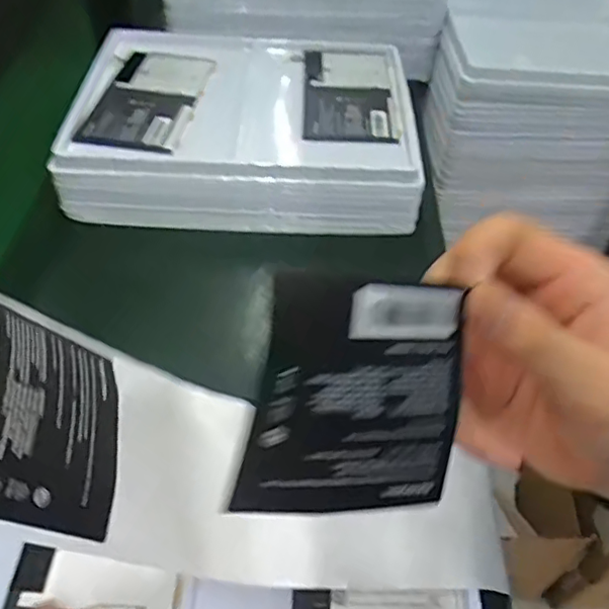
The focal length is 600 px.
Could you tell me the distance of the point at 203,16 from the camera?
0.730 metres

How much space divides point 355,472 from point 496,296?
0.248ft

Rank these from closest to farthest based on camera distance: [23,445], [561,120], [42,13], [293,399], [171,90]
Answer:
[293,399] → [23,445] → [171,90] → [561,120] → [42,13]

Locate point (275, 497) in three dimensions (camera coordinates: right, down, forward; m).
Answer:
(-0.009, 0.060, 0.188)

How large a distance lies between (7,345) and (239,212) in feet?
1.181

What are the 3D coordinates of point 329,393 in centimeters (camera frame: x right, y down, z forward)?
(0.7, 2.6, 18.0)

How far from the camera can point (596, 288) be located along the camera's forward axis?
22.6 centimetres

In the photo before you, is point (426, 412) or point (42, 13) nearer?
point (426, 412)

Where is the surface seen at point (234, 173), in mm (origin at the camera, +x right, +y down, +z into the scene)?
(-61, -114, 527)

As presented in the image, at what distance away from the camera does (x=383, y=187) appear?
1.721ft

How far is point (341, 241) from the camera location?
57.3 centimetres

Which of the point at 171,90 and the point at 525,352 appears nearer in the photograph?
the point at 525,352

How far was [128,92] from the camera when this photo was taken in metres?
0.593

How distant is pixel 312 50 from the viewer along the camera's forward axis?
669 millimetres

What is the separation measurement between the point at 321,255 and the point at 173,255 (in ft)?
0.465

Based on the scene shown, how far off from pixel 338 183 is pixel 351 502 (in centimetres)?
36.8

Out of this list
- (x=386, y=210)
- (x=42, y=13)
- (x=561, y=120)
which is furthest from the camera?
(x=42, y=13)

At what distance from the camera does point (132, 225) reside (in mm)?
562

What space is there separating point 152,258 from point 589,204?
54.0 cm

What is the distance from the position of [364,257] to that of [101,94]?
29.9cm

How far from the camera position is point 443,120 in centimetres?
67.6

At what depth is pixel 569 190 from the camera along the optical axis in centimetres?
73.5
